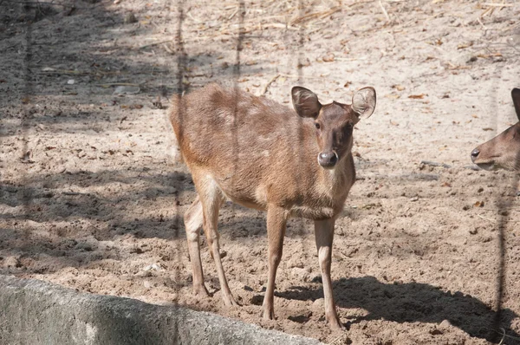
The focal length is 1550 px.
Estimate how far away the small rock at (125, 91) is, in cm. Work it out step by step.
Edges: (113, 90), (140, 90)
True size ~ 34.6 cm
Apparent size = 140 - 113 = 27 px
Depth = focal length * true size / apparent size = 1550 * 34.6 / 27 = 1986.3 cm
